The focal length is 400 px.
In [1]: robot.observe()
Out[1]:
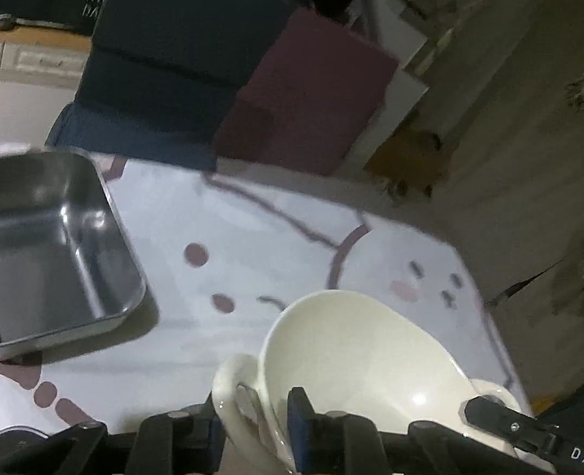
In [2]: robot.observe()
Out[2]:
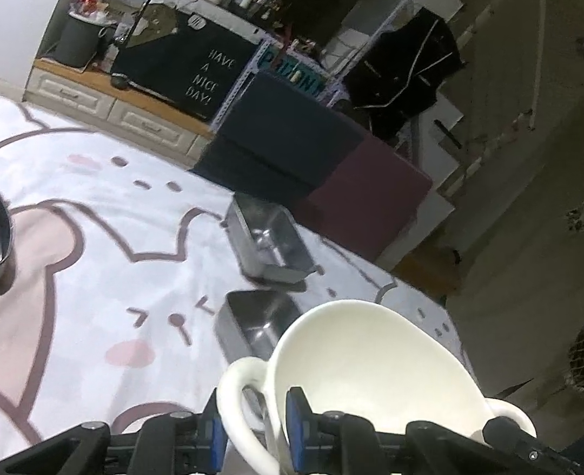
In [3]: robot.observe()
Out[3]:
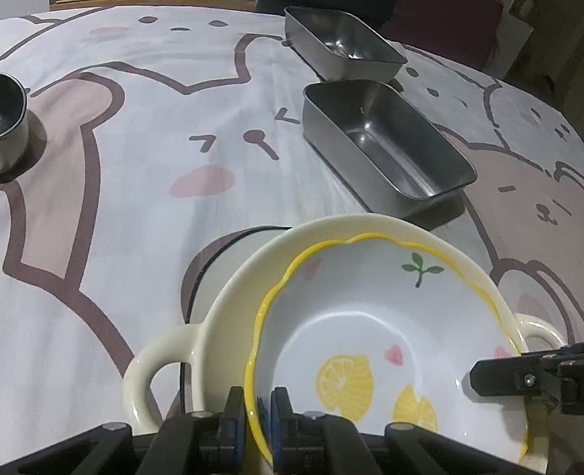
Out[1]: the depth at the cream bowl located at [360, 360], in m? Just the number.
0.20

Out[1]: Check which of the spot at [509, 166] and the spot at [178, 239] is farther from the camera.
spot at [509, 166]

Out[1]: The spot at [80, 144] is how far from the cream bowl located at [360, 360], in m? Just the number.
0.83

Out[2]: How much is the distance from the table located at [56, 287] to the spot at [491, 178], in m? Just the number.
2.92

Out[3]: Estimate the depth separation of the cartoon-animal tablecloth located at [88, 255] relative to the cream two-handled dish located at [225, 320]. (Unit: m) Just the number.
0.08

